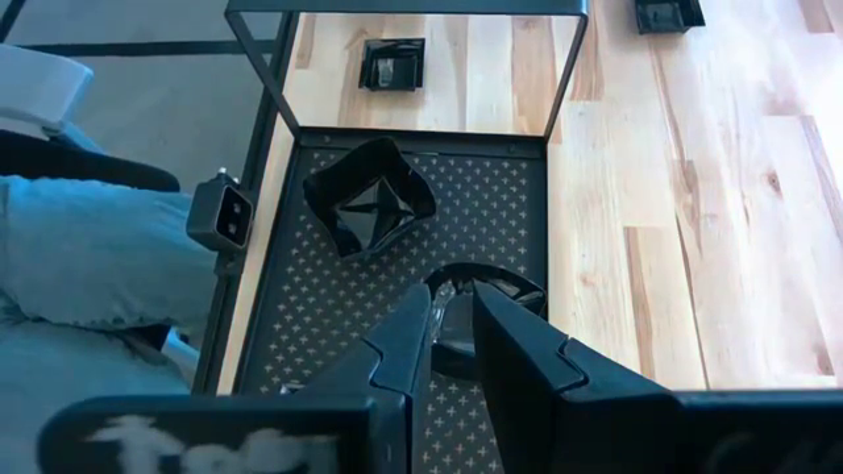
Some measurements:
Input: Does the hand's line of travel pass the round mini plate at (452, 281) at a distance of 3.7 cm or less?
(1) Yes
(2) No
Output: 2
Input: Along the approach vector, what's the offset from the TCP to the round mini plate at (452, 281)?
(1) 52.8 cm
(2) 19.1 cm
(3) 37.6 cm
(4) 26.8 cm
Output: 2
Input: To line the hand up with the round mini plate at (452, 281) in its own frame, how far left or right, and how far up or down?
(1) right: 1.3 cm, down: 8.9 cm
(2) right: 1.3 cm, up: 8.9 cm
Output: 1
